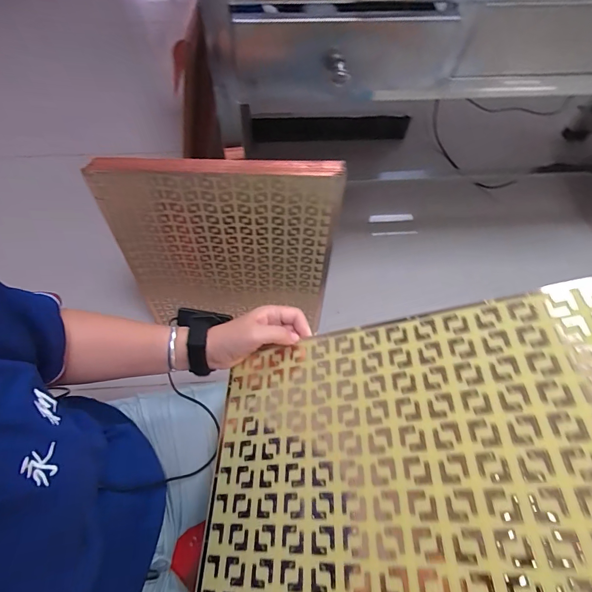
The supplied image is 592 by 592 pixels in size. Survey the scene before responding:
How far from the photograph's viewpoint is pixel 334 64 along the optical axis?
16.42 inches

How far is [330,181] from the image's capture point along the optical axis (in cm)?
56.9

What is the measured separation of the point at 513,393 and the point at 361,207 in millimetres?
865

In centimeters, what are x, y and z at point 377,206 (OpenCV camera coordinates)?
(24.4, -27.2, 110.3)

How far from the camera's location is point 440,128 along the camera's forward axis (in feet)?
4.155

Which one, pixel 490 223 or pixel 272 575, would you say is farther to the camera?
pixel 490 223

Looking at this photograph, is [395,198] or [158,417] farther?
[395,198]

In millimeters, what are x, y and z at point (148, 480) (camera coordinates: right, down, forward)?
(-164, 205, 403)

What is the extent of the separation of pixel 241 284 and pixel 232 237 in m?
0.137

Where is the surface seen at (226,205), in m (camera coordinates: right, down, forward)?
(-0.116, -0.150, 0.599)

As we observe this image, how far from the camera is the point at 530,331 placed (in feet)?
1.077

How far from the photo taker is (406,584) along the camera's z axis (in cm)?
27.6

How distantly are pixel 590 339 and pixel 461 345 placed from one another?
0.315ft

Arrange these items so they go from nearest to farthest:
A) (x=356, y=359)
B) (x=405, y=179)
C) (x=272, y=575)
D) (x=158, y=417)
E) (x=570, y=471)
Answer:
(x=570, y=471) → (x=272, y=575) → (x=356, y=359) → (x=158, y=417) → (x=405, y=179)

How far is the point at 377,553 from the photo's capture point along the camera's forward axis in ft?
0.965

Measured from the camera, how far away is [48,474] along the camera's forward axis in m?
0.234

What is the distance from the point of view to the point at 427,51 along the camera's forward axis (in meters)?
0.418

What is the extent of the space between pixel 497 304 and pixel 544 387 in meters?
0.083

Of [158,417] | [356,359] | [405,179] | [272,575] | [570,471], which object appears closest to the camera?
[570,471]

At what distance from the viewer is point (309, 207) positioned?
0.603m

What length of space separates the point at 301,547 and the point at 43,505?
206mm

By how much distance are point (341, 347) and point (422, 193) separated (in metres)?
0.821

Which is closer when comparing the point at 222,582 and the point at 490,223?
the point at 222,582
